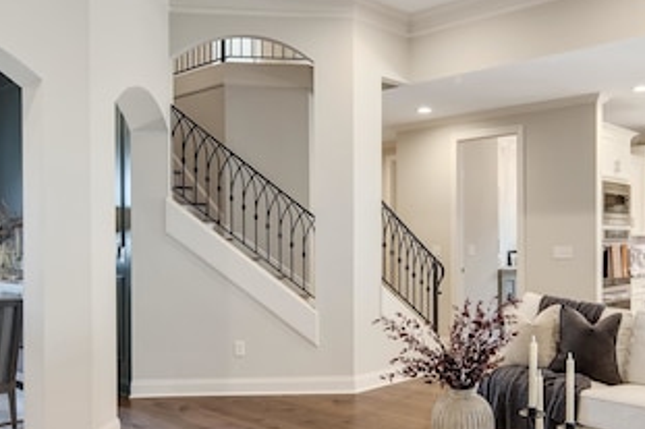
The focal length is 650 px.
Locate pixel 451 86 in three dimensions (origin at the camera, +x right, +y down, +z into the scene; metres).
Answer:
(1.26, -1.25, 6.23)

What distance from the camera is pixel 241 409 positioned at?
5.29 m

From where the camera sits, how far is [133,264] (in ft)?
19.1

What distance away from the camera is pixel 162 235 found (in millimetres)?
5791

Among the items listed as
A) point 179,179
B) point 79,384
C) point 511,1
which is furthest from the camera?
point 179,179

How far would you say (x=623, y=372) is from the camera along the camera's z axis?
3.64 meters

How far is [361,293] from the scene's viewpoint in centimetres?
574

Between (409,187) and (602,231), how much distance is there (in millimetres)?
2722

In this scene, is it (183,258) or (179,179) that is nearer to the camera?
(183,258)

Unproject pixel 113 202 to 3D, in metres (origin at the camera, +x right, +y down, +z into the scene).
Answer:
(-1.35, -0.08, 4.63)

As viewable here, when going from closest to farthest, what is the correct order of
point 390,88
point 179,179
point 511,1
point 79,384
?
1. point 79,384
2. point 511,1
3. point 390,88
4. point 179,179

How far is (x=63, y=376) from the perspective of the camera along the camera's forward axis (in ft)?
14.0

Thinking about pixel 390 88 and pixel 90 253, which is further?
pixel 390 88

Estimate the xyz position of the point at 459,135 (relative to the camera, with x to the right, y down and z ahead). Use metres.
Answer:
(1.69, -0.97, 7.83)

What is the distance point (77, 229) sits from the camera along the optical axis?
4351 mm

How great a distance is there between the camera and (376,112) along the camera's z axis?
598cm

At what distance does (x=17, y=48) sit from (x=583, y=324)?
369 centimetres

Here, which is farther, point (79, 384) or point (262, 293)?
point (262, 293)

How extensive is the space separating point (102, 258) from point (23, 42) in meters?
1.38

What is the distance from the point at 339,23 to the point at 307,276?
104 inches

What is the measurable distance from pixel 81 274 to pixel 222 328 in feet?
5.48

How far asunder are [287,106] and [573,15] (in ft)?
11.3

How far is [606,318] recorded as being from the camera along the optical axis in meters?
3.76
